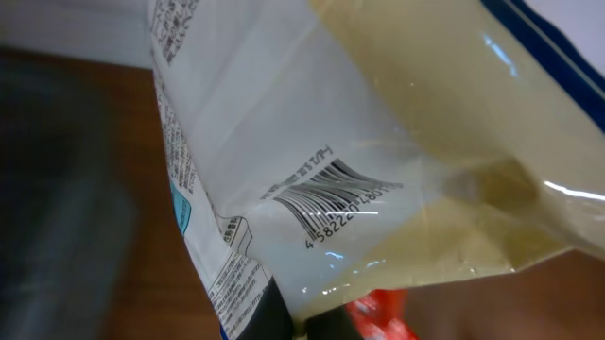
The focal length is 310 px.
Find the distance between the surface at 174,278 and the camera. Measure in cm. 47.7 centimeters.
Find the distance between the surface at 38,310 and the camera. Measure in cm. 41.3 centimeters.
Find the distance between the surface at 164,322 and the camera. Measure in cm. 45.4 centimeters.
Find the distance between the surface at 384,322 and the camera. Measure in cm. 46.8 centimeters.
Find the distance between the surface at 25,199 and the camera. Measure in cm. 45.9 centimeters.
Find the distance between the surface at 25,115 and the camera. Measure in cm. 50.7 centimeters.
